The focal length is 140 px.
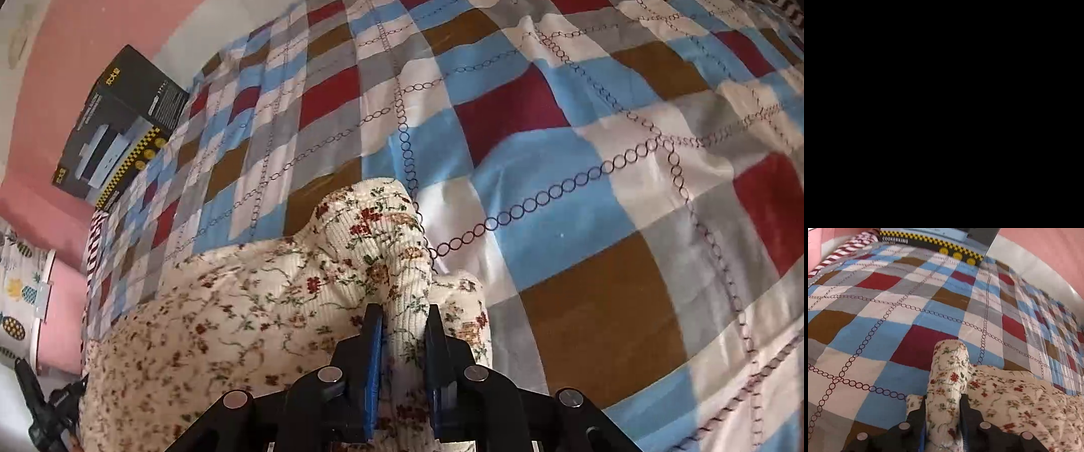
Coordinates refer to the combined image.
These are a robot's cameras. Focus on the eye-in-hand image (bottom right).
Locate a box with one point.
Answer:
(941, 230)

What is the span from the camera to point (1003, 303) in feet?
1.219

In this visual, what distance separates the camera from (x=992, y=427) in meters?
0.069

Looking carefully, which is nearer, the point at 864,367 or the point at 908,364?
the point at 864,367

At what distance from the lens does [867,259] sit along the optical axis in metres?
0.309

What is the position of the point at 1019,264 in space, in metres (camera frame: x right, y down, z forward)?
(0.376, -0.409, 0.588)

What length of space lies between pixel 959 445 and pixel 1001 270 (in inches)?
25.18

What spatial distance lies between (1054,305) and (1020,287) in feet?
1.105

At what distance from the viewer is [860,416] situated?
0.104 m

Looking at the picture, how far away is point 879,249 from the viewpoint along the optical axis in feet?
1.222

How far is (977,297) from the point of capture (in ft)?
1.103

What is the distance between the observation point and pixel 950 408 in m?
0.094

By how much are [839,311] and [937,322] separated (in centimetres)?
16.4

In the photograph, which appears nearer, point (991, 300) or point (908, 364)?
point (908, 364)

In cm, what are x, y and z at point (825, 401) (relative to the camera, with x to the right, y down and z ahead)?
(-12.7, 5.8, 9.6)

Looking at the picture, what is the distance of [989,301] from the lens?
1.133 feet

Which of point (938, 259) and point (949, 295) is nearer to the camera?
point (949, 295)

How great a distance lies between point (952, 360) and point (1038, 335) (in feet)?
1.099
